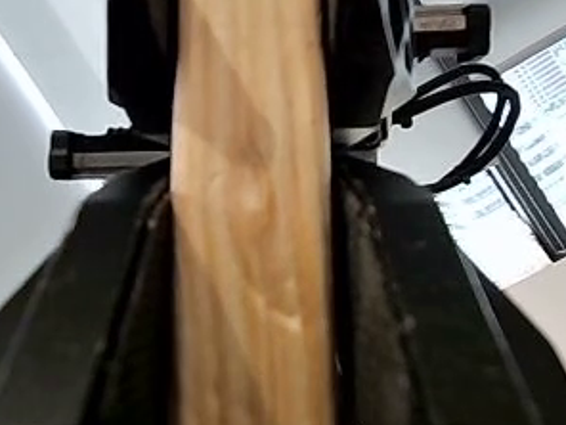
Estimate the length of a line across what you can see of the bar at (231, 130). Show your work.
Real span ≈ 2.2 cm
Endpoints: (173, 130), (327, 130)
Span in the image = 327 - 173 = 154 px
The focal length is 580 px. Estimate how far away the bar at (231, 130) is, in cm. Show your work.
Distance = focal length * real span / span in the image = 580 * 2.2 / 154 = 8.3 cm
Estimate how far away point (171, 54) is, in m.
0.086
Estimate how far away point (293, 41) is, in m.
0.084
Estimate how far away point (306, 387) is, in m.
0.070
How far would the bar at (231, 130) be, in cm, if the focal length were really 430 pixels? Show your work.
Distance = focal length * real span / span in the image = 430 * 2.2 / 154 = 6.1 cm
